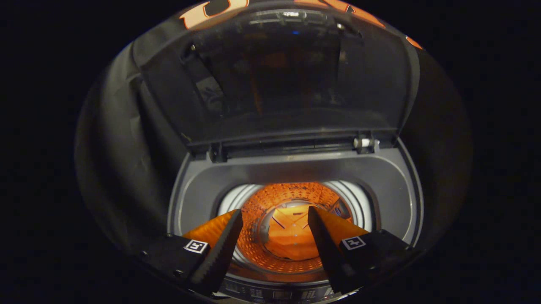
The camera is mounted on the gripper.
depth of point (187, 169) - 0.215 m.
point (230, 122) range from camera - 0.199 m.
lens-to-point (206, 162) distance - 0.214 m.
d(point (219, 243), point (391, 142)) - 0.270 m.
